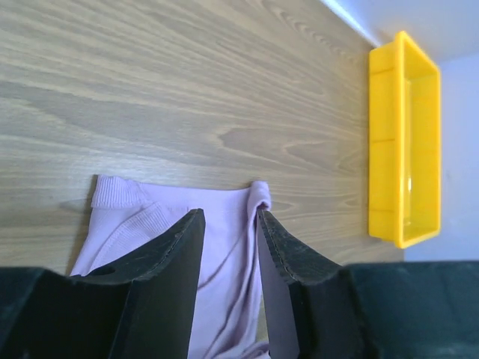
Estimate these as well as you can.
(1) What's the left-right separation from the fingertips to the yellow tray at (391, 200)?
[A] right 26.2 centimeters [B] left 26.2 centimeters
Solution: [A] right 26.2 centimeters
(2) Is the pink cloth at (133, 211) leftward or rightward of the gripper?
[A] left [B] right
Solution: [A] left
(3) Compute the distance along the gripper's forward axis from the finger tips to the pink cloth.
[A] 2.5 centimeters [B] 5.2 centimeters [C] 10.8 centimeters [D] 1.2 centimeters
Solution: [B] 5.2 centimeters
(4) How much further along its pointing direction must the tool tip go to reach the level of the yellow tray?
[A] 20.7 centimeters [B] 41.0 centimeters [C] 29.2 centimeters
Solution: [A] 20.7 centimeters
